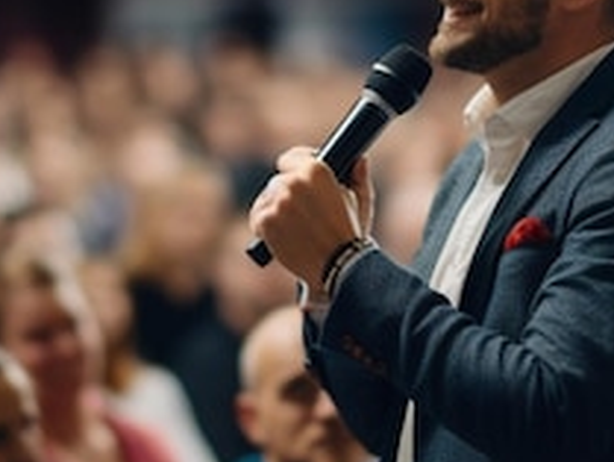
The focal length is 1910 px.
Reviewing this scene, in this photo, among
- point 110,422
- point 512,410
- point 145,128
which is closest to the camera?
point 512,410

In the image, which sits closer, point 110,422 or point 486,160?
point 486,160

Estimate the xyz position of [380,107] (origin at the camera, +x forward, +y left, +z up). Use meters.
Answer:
(1.82, -0.07, 0.12)

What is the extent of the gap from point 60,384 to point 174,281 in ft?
5.82

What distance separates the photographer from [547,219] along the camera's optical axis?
166cm

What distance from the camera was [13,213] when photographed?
5.54m

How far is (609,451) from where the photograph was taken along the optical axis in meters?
1.62

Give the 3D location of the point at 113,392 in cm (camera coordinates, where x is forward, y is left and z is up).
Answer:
(431, 44, -36)

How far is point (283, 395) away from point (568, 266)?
125 centimetres

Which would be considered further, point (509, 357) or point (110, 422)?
point (110, 422)

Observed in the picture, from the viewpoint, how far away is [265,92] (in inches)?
348

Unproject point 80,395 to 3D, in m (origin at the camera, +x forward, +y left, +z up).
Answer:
(3.56, 0.42, -0.31)

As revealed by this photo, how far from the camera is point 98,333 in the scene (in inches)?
158

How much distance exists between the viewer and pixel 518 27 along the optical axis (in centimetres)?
169

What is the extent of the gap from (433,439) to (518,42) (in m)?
0.36

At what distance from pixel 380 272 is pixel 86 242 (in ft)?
17.4

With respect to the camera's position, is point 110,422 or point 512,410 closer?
point 512,410

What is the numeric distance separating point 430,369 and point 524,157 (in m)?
0.28

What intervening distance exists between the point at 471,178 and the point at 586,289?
310 millimetres

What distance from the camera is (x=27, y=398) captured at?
112 inches

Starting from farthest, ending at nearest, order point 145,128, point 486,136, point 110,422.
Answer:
point 145,128 → point 110,422 → point 486,136

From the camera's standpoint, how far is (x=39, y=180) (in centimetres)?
681

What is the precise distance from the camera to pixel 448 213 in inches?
72.5
